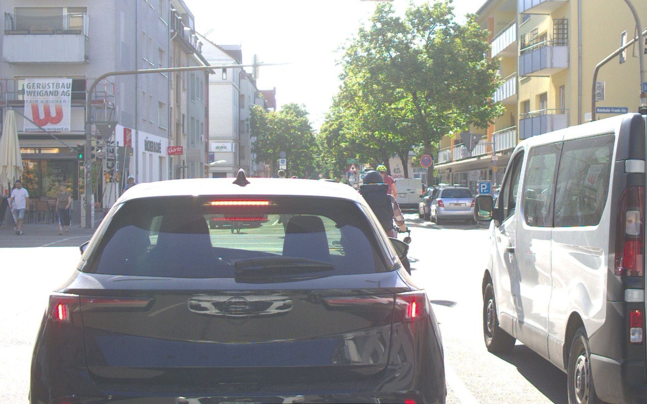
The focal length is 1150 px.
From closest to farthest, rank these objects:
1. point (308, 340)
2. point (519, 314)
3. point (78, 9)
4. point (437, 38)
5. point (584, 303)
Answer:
point (308, 340) → point (584, 303) → point (519, 314) → point (78, 9) → point (437, 38)

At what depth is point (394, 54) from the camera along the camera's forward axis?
57.3 m

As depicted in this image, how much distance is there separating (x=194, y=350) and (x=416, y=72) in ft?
165

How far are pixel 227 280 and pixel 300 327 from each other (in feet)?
1.22

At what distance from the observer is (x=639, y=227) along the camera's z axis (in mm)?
6195

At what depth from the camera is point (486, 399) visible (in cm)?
825

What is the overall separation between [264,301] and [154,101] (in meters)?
51.2

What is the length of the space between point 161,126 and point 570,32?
2006 centimetres

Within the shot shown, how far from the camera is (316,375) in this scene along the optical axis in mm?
4565

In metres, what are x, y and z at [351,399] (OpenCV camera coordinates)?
(0.12, 0.79, 4.52)

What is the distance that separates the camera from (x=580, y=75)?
155 feet

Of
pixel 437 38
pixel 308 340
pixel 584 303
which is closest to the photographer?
pixel 308 340

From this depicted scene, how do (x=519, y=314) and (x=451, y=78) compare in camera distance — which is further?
(x=451, y=78)

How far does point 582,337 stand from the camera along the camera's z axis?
738cm

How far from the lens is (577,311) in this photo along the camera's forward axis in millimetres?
7236

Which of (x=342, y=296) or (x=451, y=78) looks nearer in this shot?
(x=342, y=296)

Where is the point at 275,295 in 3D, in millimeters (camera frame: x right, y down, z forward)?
(-186, 390, 4654)

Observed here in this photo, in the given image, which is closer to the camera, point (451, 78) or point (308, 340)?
point (308, 340)

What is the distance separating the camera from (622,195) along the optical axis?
6.31 meters

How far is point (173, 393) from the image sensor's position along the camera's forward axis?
4.48 m

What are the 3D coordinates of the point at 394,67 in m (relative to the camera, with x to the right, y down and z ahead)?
(3.44, -6.10, 54.34)

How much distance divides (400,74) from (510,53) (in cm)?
1554

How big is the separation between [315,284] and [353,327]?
24cm
